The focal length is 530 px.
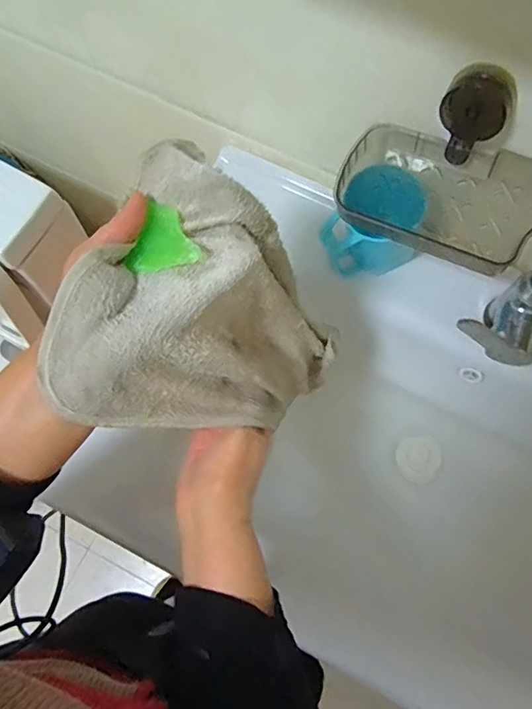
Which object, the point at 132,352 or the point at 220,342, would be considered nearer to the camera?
the point at 132,352

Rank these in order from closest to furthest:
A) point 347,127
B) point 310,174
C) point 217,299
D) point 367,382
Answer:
1. point 217,299
2. point 347,127
3. point 310,174
4. point 367,382

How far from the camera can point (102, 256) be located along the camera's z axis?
0.318 metres

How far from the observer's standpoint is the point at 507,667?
604 millimetres

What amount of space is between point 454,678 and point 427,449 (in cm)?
26.6

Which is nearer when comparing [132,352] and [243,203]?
[132,352]

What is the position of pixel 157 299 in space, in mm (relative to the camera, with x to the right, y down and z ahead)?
(-68, -34, 329)

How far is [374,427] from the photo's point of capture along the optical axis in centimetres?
71.5

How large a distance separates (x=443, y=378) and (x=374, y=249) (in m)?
0.195

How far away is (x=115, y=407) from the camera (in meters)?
0.318

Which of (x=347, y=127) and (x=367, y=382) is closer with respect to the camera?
(x=347, y=127)

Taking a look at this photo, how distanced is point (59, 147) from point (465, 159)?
3.017 feet

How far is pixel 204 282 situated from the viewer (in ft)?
1.108

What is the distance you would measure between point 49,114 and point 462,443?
3.189 feet

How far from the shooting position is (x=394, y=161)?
531mm

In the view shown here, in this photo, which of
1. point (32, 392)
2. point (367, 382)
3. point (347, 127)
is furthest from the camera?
point (367, 382)

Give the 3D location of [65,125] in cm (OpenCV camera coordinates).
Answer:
(-40.7, -46.5, 107.2)

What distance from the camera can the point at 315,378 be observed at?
20.54 inches

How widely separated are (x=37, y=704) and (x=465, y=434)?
21.89 inches

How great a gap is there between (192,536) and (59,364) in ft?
0.489

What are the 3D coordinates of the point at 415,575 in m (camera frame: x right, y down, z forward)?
(0.190, 0.280, 0.667)

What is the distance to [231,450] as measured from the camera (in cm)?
37.6

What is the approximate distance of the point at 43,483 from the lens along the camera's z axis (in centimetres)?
32.9
